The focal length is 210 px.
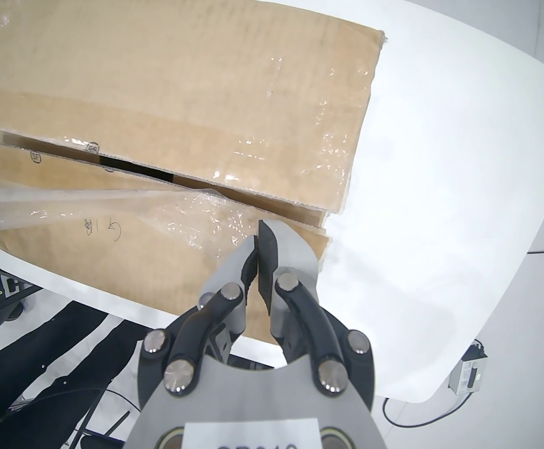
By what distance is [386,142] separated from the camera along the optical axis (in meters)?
0.28

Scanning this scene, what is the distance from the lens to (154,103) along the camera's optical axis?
129mm

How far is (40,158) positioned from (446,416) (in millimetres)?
1958

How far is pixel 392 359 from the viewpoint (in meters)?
0.36

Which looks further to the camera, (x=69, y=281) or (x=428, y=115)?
(x=69, y=281)

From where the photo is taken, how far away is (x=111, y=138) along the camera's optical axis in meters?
0.13

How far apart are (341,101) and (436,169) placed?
0.24m

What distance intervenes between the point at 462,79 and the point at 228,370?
407 millimetres

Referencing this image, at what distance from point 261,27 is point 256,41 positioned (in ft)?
0.03

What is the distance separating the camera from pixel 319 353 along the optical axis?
0.07 metres

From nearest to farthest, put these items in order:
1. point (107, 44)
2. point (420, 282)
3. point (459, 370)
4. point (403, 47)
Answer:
point (107, 44) < point (403, 47) < point (420, 282) < point (459, 370)

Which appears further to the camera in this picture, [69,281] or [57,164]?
[69,281]

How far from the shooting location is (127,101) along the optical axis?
0.13 m

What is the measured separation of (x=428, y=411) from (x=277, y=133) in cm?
176.7

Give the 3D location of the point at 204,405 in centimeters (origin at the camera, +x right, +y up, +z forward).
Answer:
(-2.0, -5.3, 5.7)

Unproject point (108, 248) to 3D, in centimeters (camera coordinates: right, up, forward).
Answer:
(-12.8, -2.0, 15.4)

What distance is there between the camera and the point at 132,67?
0.419 feet

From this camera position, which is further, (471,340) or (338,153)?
(471,340)

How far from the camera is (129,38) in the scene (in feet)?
0.42

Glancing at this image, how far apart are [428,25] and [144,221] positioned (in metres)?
0.40

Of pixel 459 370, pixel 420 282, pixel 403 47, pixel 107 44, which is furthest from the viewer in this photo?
pixel 459 370

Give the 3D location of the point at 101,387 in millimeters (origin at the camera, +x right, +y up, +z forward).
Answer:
(-536, -515, 585)

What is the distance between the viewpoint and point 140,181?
14.8 centimetres
